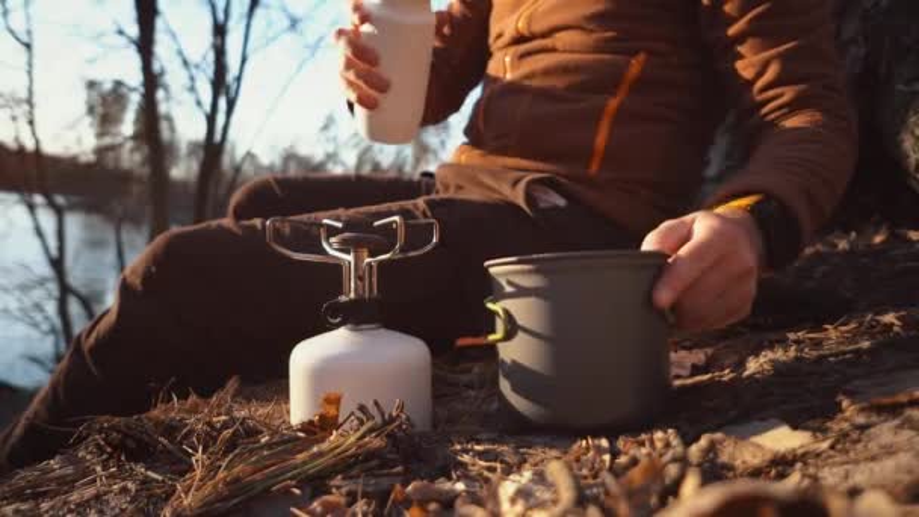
Q1. will need to grip the jacket zipper near (614, 111), how wide is it
A1. 1.3 cm.

Q2. Before I do anything, I need to know how wide the grey cooking pot is.
A2. 16.0 cm.

Q3. How long does the metal pot rim measure from end to end?
A3. 13.8 cm.

Q4. Give the depth of the metal pot rim relative to the camera.
A4. 87.3 cm.

Q5. Which object has the greater depth, the jacket zipper near (614, 111) or the grey cooking pot?
A5. The jacket zipper.

